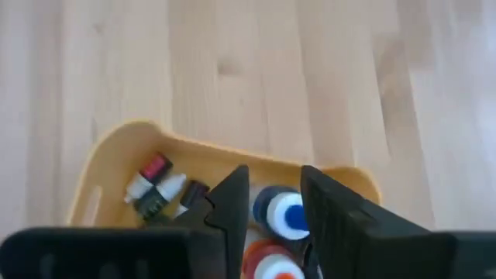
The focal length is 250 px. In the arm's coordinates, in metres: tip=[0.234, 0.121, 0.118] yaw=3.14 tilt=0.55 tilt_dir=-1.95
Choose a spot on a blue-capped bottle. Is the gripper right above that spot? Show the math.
Blue-capped bottle: pixel (283, 217)
Where the gripper would land: (228, 179)
Offset right in the image ≈ 0.025 m
Offset up in the image ≈ -0.024 m
Image right, in the arm's axes = (cos(yaw), sin(yaw)) = (cos(3.14), sin(3.14)) = (-1.000, 0.002)
Image up, in the arm's axes = (-sin(yaw), cos(yaw)) = (-0.002, -1.000)
Move = offset right * image right + offset up * image up = 0.025 * (-1.000, 0.002) + (-0.024) * (-0.002, -1.000) = (-0.025, 0.024) m
New position = tip + move = (0.234, 0.121) + (-0.025, 0.024) = (0.209, 0.145) m
Length of the move = sqrt((-0.025)^2 + 0.024^2) = 0.035 m
Lined up (within 0.02 m)? 0.035 >= 0.02, so no
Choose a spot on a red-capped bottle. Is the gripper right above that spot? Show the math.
Red-capped bottle: pixel (151, 177)
Where the gripper would land: (228, 179)
Offset right in the image ≈ -0.066 m
Offset up in the image ≈ 0.001 m
Image right, in the arm's axes = (cos(yaw), sin(yaw)) = (cos(3.14), sin(3.14)) = (-1.000, 0.002)
Image up, in the arm's axes = (-sin(yaw), cos(yaw)) = (-0.002, -1.000)
Move = offset right * image right + offset up * image up = -0.066 * (-1.000, 0.002) + 0.001 * (-0.002, -1.000) = (0.066, -0.001) m
New position = tip + move = (0.234, 0.121) + (0.066, -0.001) = (0.300, 0.120) m
Length of the move = sqrt(0.066^2 + (-0.001)^2) = 0.066 m
Lined up (within 0.02 m)? 0.066 >= 0.02, so no
